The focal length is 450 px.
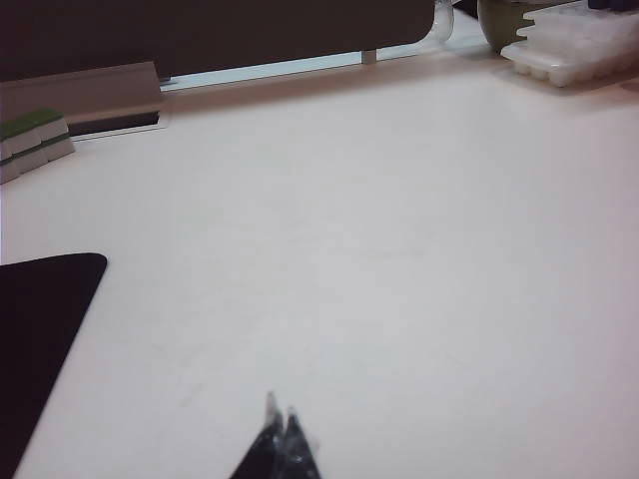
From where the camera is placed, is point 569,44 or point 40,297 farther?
point 569,44

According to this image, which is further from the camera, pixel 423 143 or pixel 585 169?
pixel 423 143

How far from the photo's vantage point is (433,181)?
0.403 metres

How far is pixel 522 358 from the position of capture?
0.799ft

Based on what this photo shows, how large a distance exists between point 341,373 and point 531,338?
107mm

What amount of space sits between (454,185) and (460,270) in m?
0.115

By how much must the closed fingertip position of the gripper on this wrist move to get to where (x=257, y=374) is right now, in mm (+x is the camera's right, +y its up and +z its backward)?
(-29, -38, -154)

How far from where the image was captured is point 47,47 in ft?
1.956

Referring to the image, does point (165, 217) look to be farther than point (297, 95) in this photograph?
No

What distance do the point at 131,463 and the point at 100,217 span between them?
250 mm

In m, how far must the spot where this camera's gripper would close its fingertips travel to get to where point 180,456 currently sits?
0.149

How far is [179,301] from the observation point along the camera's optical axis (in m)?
0.302

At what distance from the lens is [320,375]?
0.246 m

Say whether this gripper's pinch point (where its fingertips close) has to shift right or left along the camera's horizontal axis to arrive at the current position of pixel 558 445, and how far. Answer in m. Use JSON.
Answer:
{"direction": "right", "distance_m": 0.113}

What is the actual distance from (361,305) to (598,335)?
0.434ft

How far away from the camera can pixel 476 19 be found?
2.924 ft

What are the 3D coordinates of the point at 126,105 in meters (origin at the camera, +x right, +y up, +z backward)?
(-0.279, 0.187, -0.641)

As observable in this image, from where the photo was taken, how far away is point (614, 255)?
303 millimetres

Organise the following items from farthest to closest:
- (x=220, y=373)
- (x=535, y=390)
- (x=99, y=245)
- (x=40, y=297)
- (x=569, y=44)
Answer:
1. (x=569, y=44)
2. (x=99, y=245)
3. (x=40, y=297)
4. (x=220, y=373)
5. (x=535, y=390)

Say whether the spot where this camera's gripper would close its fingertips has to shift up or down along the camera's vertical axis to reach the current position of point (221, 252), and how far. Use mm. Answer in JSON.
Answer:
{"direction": "up", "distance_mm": 26}

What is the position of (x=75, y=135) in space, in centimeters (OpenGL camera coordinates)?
(-31.2, 12.9, -57.0)

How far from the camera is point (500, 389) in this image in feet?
0.752

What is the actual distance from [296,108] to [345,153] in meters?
0.155

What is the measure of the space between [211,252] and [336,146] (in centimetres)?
19.9

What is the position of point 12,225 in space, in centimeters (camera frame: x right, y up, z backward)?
(-27.7, 1.2, -40.4)

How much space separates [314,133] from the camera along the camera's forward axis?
51.2 cm

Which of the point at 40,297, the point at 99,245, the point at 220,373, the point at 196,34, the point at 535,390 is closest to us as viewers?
the point at 535,390
